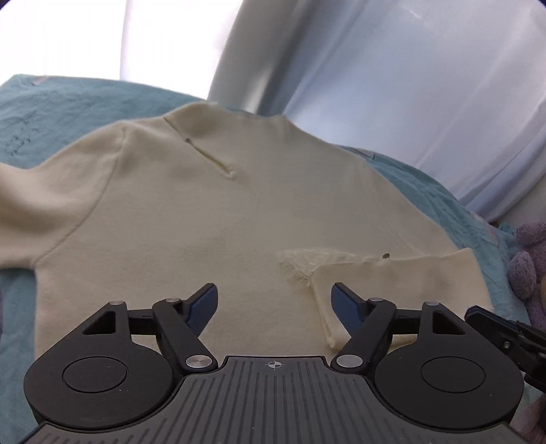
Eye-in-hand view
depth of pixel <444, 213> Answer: 0.401 m
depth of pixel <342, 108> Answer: 0.449 m
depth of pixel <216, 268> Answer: 0.200 m
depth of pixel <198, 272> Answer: 0.192 m
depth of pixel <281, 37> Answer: 0.326 m
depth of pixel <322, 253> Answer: 0.237 m
